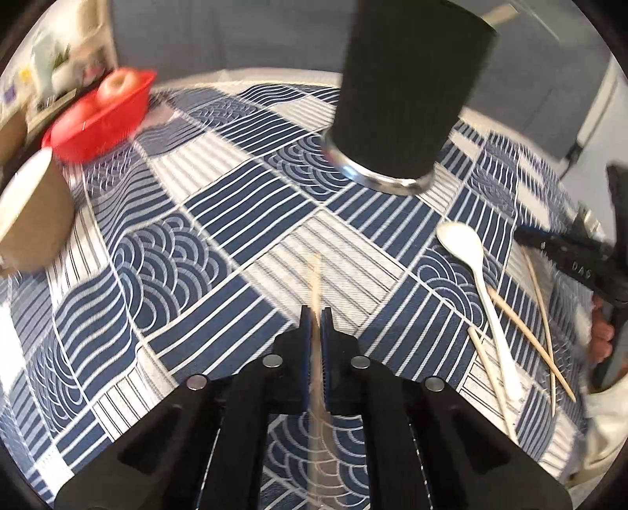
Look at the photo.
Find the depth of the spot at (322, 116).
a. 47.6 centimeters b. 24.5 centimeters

b

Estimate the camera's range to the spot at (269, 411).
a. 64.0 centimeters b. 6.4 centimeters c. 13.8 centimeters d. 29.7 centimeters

b

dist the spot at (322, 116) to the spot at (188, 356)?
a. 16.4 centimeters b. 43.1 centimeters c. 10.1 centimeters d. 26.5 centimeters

d

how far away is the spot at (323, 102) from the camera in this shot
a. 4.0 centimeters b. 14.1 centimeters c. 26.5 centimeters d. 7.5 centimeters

c

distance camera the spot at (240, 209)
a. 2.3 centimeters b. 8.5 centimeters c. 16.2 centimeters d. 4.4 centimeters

c

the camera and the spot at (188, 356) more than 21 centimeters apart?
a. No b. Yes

a

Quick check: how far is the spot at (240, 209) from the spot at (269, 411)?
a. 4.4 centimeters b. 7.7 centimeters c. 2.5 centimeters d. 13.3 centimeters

d

